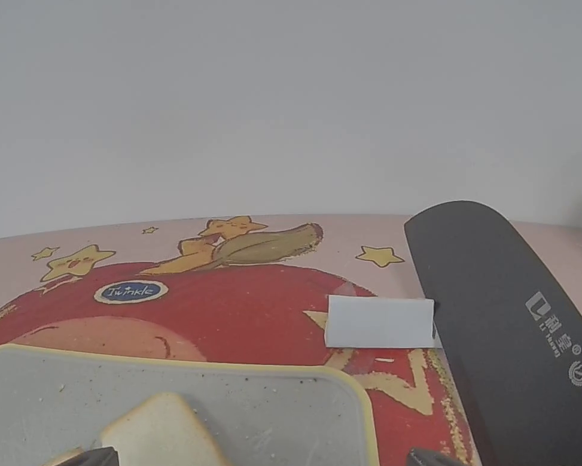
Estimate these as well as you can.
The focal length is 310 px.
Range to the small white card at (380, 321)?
Depth: 16.2 cm.
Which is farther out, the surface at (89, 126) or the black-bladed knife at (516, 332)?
The surface at (89, 126) is farther.
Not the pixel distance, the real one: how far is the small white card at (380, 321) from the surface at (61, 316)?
That's roughly 23.2 cm.
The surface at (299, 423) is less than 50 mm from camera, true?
No.
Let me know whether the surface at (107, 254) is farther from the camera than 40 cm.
No.
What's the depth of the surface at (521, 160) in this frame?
Estimated at 35.4 cm.
